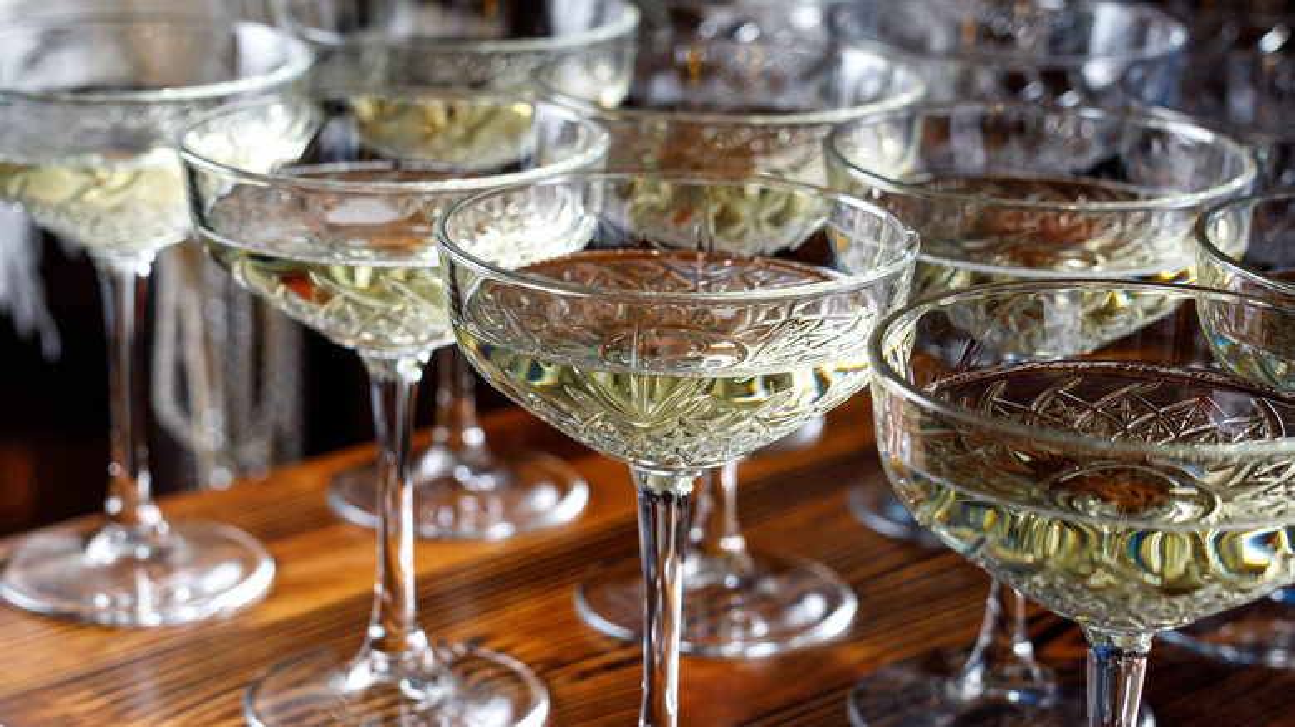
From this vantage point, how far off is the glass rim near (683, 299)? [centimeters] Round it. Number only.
50
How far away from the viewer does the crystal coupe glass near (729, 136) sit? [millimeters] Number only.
652
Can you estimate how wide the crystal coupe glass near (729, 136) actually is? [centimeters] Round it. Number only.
9
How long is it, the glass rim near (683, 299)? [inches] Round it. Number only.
4
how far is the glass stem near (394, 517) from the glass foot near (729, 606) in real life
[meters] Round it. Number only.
0.11
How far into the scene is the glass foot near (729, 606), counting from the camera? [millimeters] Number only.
680
